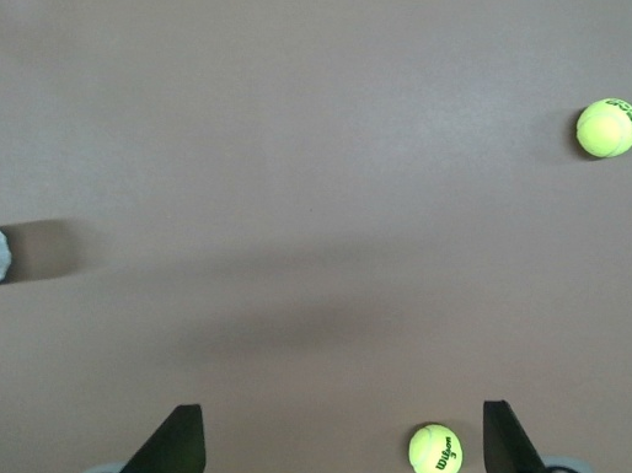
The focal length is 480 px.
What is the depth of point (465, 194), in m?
0.597
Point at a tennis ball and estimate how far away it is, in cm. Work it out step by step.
Pixel: (609, 124)
Edges: (608, 98), (608, 156)
Apparent size = 156 - 98 = 58 px
Real size ≈ 6.4 cm
Distance from the camera = focal length * real size / apparent size = 480 * 6.4 / 58 = 53.0 cm
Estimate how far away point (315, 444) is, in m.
0.648
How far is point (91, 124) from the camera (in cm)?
59.5
